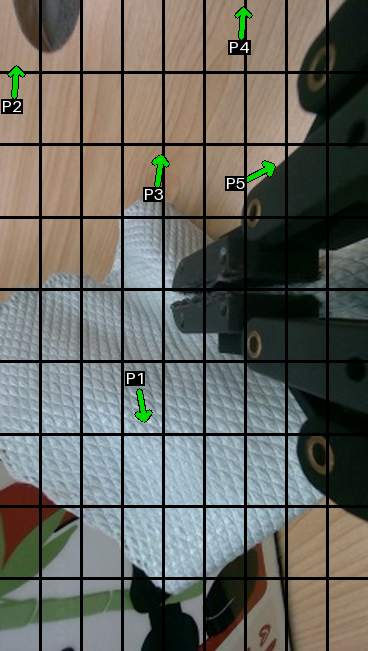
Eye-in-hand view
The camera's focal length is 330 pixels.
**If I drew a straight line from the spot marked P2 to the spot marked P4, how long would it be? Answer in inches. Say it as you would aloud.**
Five inches.

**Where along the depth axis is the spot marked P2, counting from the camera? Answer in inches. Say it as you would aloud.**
Seven inches.

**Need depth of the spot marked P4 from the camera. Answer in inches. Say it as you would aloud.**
Five inches.

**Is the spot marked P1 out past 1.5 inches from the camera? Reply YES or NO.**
YES.

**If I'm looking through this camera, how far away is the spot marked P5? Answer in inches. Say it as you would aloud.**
Five inches.

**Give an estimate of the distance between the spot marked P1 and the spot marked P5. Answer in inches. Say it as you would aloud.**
Four inches.

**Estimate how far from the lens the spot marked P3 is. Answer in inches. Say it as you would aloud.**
Six inches.

